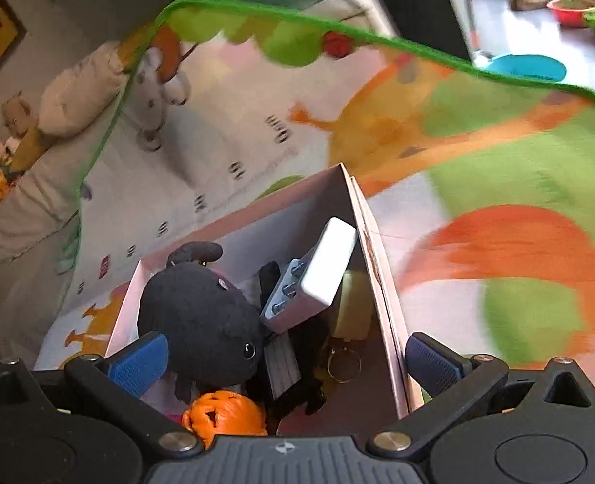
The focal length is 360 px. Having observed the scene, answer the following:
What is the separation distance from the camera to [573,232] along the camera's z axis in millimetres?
191

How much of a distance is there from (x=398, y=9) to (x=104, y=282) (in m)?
1.025

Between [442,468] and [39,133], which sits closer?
[442,468]

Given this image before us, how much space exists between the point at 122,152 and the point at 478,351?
0.724 m

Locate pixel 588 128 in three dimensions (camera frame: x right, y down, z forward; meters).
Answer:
(0.262, -0.103, 0.237)

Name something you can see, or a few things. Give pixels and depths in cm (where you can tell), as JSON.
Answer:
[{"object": "black plush toy", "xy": [202, 324], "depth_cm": 18.4}, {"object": "mat", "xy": [524, 173], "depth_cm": 24.7}, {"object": "pinkish cardboard box", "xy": [295, 207], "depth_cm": 24.4}, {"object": "orange ball", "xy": [226, 417]}, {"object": "key ring", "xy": [343, 366]}, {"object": "white power strip", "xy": [319, 270]}]

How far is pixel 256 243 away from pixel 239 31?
334 mm

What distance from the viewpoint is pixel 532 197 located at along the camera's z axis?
0.745 feet

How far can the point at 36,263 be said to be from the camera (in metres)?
1.128

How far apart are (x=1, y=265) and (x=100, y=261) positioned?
4.654 feet

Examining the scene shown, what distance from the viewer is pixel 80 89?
97.6cm

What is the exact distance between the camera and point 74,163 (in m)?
1.196

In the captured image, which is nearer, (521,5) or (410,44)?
(410,44)

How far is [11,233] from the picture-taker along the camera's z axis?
4.699 ft

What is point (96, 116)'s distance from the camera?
42.14 inches

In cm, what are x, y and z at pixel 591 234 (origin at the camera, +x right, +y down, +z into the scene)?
(19.4, -0.6, 18.2)

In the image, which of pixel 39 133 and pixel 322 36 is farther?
pixel 39 133

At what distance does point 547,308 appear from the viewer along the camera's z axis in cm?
17.3
